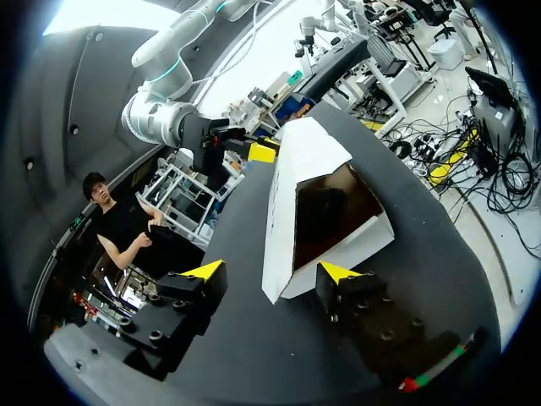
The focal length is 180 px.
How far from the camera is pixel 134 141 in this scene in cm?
327.6

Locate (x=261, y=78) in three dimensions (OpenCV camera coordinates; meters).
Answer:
(-0.264, -3.117, 3.858)

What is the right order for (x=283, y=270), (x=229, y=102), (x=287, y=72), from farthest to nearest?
(x=229, y=102)
(x=287, y=72)
(x=283, y=270)

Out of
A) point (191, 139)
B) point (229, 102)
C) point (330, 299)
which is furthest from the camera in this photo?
point (229, 102)

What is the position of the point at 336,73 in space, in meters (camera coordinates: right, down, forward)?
(0.447, -0.877, 0.962)

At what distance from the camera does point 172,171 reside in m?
3.53

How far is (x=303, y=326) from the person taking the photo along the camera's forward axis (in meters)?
0.15

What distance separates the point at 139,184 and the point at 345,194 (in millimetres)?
4951

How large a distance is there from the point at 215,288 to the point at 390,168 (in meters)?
0.21

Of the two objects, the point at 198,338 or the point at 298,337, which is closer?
the point at 298,337

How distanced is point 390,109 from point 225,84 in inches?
168.48

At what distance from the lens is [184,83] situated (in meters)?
0.32

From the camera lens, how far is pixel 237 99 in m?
4.27

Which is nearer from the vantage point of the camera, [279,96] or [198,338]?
[198,338]

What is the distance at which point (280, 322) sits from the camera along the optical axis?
0.17 metres

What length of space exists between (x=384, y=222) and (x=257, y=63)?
4.94 metres

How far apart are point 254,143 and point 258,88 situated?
4.50 metres

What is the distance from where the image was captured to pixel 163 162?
3.47 m

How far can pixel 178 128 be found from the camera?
283 millimetres

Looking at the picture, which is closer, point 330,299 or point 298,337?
point 330,299

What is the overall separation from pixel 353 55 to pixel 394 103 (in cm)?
58.3

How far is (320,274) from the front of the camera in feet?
0.34

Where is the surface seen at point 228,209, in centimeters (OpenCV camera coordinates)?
(-18.5, 4.5, 75.0)
